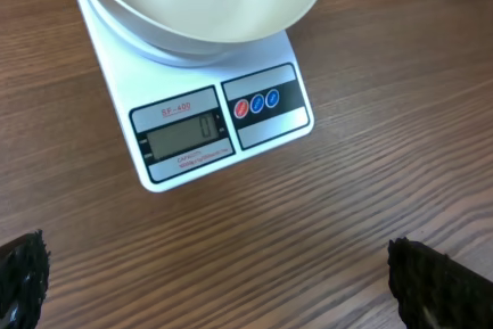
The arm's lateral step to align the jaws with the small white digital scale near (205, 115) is 1.6 cm to the left.
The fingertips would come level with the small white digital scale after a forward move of 18.1 cm.
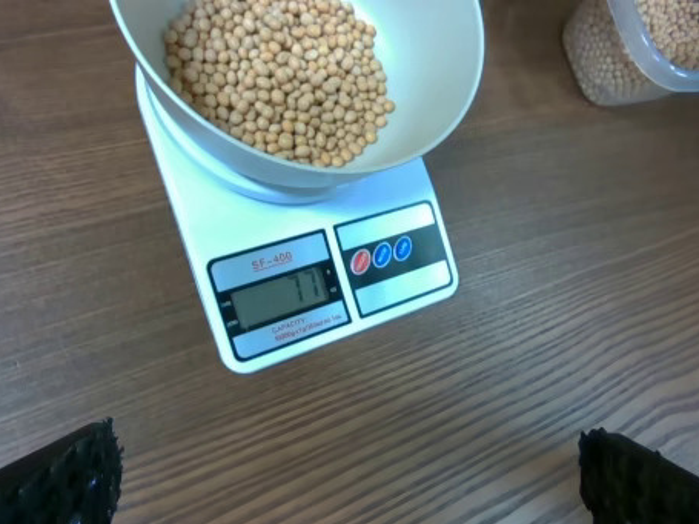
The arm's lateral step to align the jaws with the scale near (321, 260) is 2.3 cm to the left.
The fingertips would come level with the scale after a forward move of 18.4 cm.
